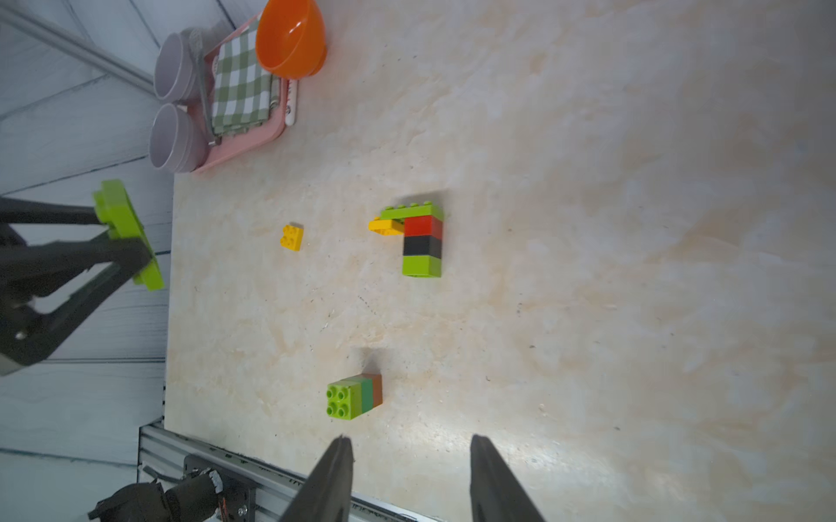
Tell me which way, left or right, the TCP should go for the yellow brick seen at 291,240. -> left
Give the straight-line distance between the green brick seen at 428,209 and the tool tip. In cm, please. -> 23.5 cm
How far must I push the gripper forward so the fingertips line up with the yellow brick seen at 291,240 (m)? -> 0.343 m
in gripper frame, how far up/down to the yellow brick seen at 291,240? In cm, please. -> 5.9 cm down
